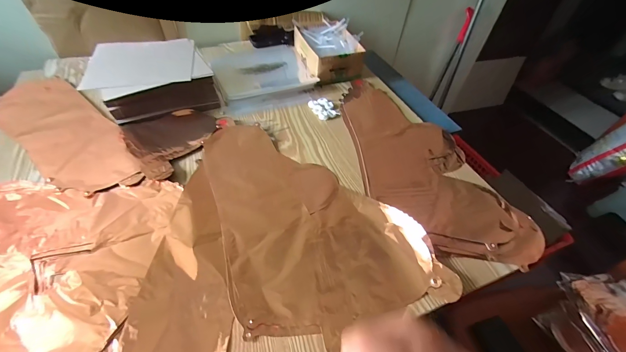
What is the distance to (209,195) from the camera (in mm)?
434

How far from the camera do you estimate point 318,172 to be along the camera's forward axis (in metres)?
0.479

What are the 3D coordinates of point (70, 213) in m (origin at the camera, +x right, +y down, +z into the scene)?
(-0.362, 0.055, 0.405)

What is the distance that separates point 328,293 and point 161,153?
375 mm

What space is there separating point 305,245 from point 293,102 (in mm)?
359

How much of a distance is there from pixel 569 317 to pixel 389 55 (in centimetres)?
90.3

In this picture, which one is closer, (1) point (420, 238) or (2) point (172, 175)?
(1) point (420, 238)

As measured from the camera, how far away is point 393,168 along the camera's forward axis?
19.65 inches

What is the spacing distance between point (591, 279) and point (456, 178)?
51.0 centimetres

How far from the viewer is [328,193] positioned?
44.9cm

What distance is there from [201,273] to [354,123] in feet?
1.320

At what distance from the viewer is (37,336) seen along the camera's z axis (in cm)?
29.2

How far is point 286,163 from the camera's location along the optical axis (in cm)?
49.2

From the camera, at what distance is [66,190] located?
429 mm

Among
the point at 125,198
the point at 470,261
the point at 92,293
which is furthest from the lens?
the point at 125,198

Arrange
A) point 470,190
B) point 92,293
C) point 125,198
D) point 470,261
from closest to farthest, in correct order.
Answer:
point 92,293, point 470,261, point 125,198, point 470,190

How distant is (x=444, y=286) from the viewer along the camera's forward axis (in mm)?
347

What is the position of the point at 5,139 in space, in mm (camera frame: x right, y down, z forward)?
(-558, -67, 493)

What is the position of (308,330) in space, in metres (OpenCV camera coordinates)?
(-0.005, 0.179, 0.315)

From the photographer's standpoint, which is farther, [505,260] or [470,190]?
[470,190]

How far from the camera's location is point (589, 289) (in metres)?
0.608

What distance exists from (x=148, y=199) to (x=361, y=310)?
352 millimetres
